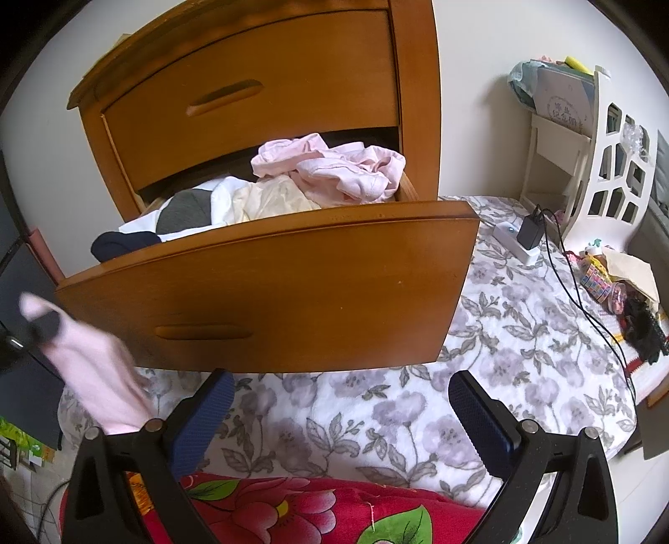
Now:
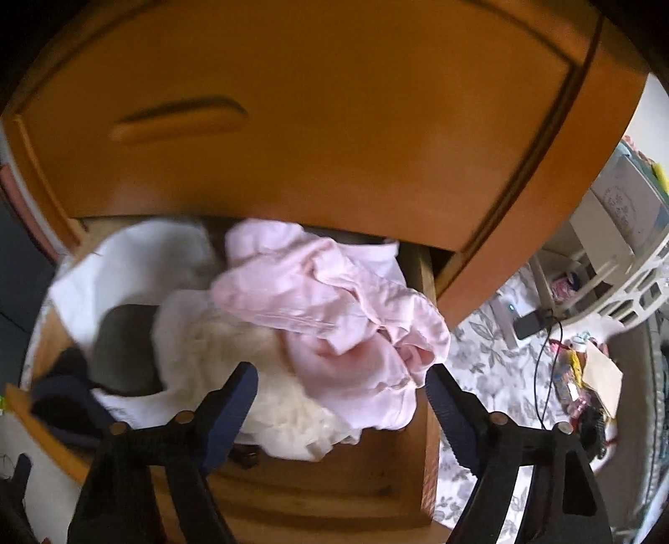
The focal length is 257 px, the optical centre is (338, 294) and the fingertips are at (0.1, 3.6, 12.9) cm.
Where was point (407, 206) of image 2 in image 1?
[349, 108]
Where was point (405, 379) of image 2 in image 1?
[373, 171]
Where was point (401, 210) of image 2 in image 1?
[347, 112]
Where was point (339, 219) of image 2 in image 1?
[315, 128]
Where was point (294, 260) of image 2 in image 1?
[297, 143]
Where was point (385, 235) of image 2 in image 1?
[344, 129]
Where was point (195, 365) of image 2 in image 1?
[239, 209]
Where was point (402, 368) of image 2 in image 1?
[369, 168]
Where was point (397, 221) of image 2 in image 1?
[347, 119]
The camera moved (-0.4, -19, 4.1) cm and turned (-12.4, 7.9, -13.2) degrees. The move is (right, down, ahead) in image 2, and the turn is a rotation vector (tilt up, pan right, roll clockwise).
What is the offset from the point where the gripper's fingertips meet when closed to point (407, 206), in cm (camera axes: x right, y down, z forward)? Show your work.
In image 1: (349, 108)
Lens distortion: too large to triangulate
Depth by eye ≈ 13.7 cm
Right of the camera ≈ 3.9 cm
Down from the camera ≈ -5.0 cm
From the fingertips = (right, down, depth) - fingertips = (3.9, -5.0, 13.7) - (0.1, 3.6, 12.9) = (3.8, -8.6, 0.8) cm
Between the fingers? no
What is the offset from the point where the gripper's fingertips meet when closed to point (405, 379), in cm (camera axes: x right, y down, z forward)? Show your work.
In image 1: (373, 171)
Lens distortion: too large to triangulate
Depth by eye ≈ 14.2 cm
Right of the camera ≈ 3.9 cm
Down from the camera ≈ 5.0 cm
From the fingertips = (right, down, depth) - fingertips = (3.9, 5.0, 14.2) - (0.1, 3.6, 12.9) = (3.8, 1.4, 1.3) cm
Between the fingers? maybe
